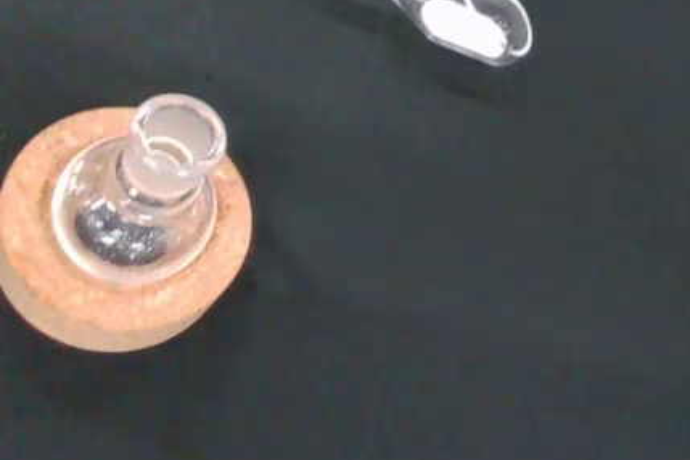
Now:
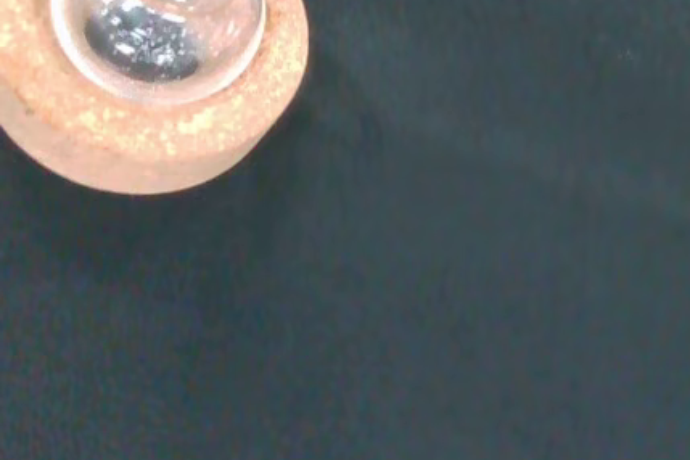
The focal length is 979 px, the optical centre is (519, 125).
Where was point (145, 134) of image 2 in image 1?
[119, 309]
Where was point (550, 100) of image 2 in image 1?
[457, 257]
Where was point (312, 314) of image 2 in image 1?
[249, 444]
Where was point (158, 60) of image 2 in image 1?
[132, 251]
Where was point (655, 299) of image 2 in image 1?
[541, 425]
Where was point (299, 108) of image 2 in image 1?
[246, 274]
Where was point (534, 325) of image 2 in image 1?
[435, 449]
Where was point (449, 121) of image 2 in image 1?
[370, 279]
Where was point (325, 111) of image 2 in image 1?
[267, 275]
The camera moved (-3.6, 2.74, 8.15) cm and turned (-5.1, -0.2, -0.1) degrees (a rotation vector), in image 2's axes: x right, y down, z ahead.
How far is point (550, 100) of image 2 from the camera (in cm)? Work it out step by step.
In image 1: (457, 257)
Lens distortion: small
Without the rotation = (457, 257) rotated by (5.1, 0.2, 0.1) degrees = (461, 169)
Parallax in x = 461 − 550 = -89 px
Pixels from centre = 461 − 519 = -58 px
Depth = (focal length × move right − pixels from centre × move ahead) ÷ parallax = (979 × (-3.6) − (-58) × 8.15) ÷ (-89) = (-3524.4 − (-472.7)) ÷ (-89) = -3051.7 ÷ (-89) = 34.3 cm
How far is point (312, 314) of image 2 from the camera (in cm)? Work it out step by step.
In image 1: (249, 444)
Lens distortion: small
Without the rotation = (249, 444) rotated by (5.1, 0.2, 0.1) degrees = (259, 349)
Parallax in x = 259 − 312 = -53 px
Pixels from centre = 259 − 519 = -260 px
Depth = (focal length × move right − pixels from centre × move ahead) ÷ parallax = (979 × (-3.6) − (-260) × 8.15) ÷ (-53) = (-3524.4 − (-2119)) ÷ (-53) = -1405.4 ÷ (-53) = 26.5 cm
